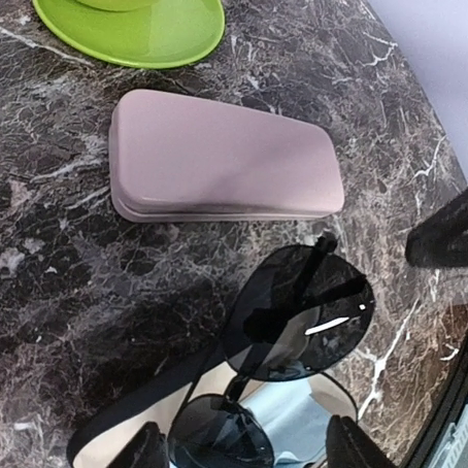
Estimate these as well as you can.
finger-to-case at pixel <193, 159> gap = 0.142 meters
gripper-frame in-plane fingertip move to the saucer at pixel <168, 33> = Left by 0.056 meters / up by 0.140 meters
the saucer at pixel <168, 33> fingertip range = 0.254 meters
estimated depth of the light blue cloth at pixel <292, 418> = 0.204 meters
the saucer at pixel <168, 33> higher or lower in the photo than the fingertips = Higher
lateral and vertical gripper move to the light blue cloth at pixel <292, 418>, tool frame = Right by 0.029 meters / down by 0.093 meters
